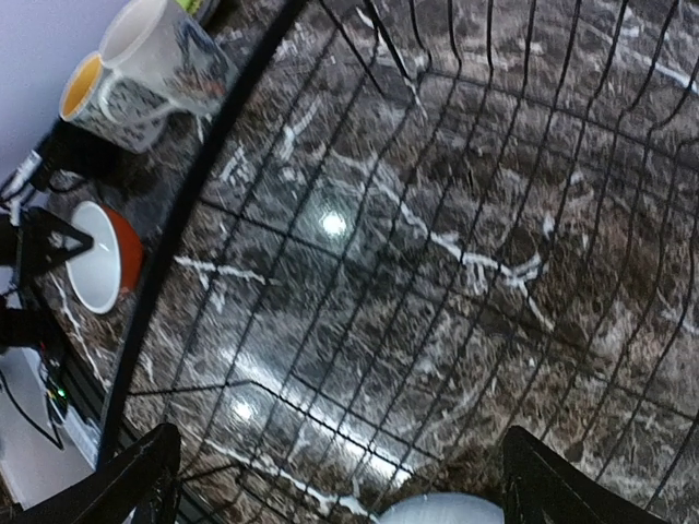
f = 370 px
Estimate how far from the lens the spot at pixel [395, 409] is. About 264 millimetres
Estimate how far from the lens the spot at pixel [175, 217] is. About 170 millimetres
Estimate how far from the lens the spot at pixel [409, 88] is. About 301 millimetres
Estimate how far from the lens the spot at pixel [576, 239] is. About 234 millimetres
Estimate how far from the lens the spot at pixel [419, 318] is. About 269 millimetres
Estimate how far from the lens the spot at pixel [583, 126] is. About 241 millimetres
